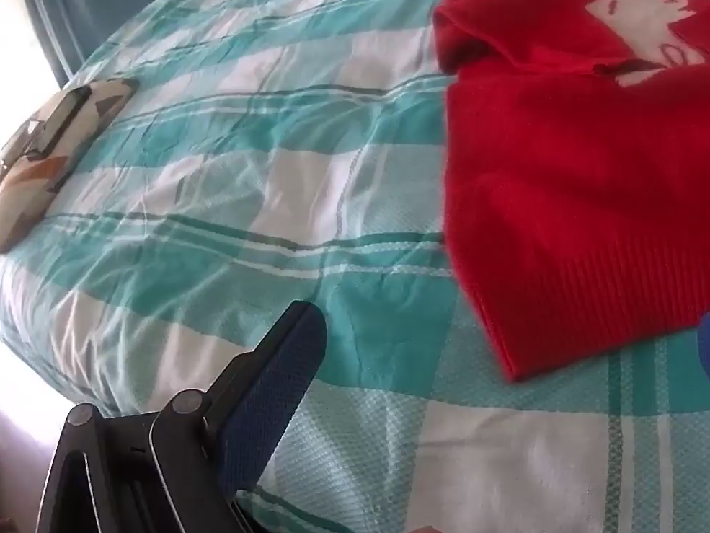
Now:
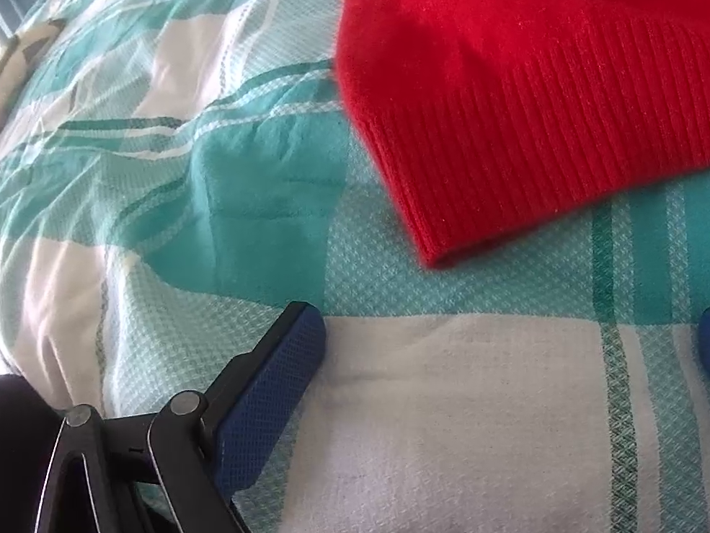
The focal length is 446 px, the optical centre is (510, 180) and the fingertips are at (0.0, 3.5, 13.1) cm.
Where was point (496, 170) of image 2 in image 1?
[555, 327]
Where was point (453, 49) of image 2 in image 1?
[529, 245]
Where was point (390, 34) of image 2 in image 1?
[484, 224]
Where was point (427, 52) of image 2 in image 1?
[511, 245]
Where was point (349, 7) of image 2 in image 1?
[449, 193]
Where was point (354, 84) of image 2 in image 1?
[460, 260]
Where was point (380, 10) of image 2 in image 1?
[474, 201]
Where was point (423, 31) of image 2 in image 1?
[507, 226]
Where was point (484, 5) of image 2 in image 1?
[549, 214]
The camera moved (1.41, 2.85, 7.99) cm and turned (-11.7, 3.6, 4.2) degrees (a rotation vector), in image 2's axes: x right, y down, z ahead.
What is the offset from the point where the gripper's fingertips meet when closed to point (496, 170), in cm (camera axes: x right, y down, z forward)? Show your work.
Same point in image 1: (555, 327)
Lens distortion: too large to triangulate
Depth ~ 11.8 cm
Right of the camera = (x - centre x) * depth / focal length = (496 - 510) * 11.8 / 446 = -0.4 cm
Down from the camera = (y - centre y) * depth / focal length = (170 - 180) * 11.8 / 446 = -0.3 cm
From the fingertips = (right, down, depth) - fingertips = (-0.4, -0.3, 11.8) - (0.0, 3.5, 13.1) = (-0.4, -3.8, -1.3) cm
Would closing now pinch that exact spot? no
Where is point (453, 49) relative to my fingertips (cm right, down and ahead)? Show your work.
Same point in image 1: (529, 245)
Lens distortion: small
Without the rotation = (529, 245) rotated by (11.7, -3.6, -4.2) degrees = (502, 153)
Disparity in y = 153 - 49 = 104 px
Pixels from centre = 153 - 180 = -27 px
Depth = (focal length * move down - pixels from centre * move ahead) / disparity = (446 * 2.85 - (-27) * 7.99) / 104 = (1271.1 - (-215.73)) / 104 = 1486.83 / 104 = 14.3 cm
Right of the camera = (x - centre x) * depth / focal length = (453 - 510) * 14.3 / 446 = -1.8 cm
Down from the camera = (y - centre y) * depth / focal length = (49 - 180) * 14.3 / 446 = -4.2 cm
From the fingertips = (right, down, depth) - fingertips = (-1.8, -4.2, 14.3) - (0.0, 3.5, 13.1) = (-1.8, -7.7, 1.2) cm
Would closing now pinch that exact spot? no
